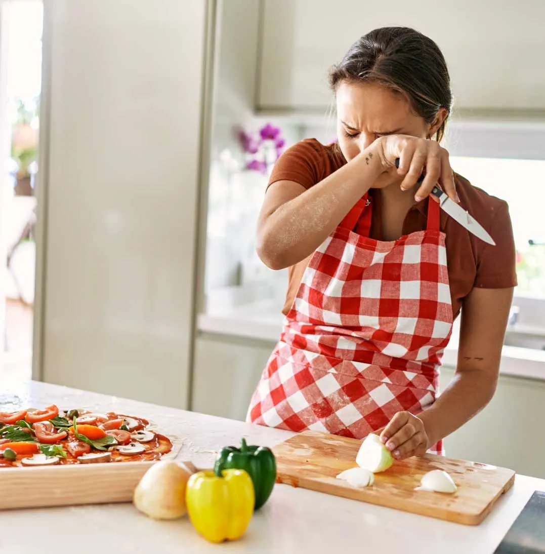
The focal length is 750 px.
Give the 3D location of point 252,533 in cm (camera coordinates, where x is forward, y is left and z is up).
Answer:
(87, 2, -30)

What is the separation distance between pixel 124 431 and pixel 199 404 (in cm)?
127

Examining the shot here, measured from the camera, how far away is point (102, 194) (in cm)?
251

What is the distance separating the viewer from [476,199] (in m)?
1.36

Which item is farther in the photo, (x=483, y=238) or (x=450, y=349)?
(x=450, y=349)

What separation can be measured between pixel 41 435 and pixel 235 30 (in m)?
1.64

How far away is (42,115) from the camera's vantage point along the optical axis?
2.59 meters

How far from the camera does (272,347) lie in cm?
227

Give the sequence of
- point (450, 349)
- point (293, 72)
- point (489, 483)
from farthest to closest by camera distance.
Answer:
1. point (293, 72)
2. point (450, 349)
3. point (489, 483)

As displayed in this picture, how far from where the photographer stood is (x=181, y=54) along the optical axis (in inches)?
92.7

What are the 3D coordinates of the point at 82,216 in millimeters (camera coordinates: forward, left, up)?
(2561, 651, 207)

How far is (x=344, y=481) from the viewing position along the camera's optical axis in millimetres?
1012

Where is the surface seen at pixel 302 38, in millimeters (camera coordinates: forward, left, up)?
(2365, -96, 752)

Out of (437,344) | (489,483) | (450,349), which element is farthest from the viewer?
(450,349)

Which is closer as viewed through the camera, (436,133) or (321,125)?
(436,133)

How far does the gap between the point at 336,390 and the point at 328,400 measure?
23mm

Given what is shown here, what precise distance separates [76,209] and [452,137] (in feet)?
4.22

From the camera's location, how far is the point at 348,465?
108 cm

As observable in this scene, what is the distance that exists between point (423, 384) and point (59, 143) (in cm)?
173

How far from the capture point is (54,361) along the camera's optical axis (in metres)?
2.66

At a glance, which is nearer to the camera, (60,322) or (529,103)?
(529,103)

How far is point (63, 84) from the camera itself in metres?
2.56

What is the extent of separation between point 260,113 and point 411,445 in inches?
64.1
